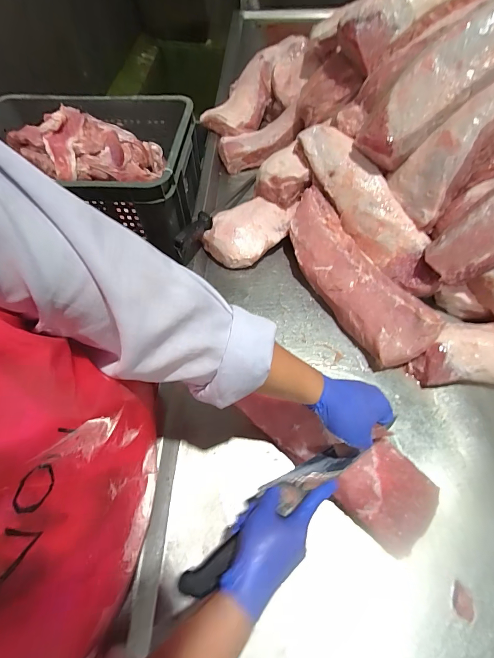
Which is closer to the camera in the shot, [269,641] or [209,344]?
[209,344]

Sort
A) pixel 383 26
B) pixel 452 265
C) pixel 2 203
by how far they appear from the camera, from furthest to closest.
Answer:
pixel 383 26
pixel 452 265
pixel 2 203

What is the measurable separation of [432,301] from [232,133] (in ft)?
2.44

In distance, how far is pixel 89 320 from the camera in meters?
0.28

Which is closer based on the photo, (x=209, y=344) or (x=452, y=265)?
(x=209, y=344)

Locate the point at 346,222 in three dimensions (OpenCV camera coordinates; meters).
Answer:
(0.219, -0.235, 0.723)

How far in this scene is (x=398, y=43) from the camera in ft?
2.43

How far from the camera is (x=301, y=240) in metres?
0.72

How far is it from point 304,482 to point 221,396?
17.7 cm

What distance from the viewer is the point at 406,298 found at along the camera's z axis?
24.43 inches

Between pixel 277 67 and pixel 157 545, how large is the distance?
126.7cm

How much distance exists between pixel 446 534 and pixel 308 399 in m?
0.32

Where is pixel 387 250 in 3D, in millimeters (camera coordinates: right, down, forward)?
(296, -166, 691)

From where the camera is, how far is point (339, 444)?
0.47 meters

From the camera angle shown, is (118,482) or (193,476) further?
(193,476)

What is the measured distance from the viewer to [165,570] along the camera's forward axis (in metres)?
0.45

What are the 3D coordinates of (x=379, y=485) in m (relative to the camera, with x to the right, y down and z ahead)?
(0.184, 0.217, 0.455)

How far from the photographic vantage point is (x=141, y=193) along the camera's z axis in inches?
25.60

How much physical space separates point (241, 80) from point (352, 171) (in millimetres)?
606

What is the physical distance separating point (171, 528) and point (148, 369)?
0.29 meters

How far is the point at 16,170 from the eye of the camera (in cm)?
23.7

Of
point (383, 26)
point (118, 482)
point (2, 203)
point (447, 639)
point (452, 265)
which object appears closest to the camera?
point (2, 203)

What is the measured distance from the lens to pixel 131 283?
0.27 m
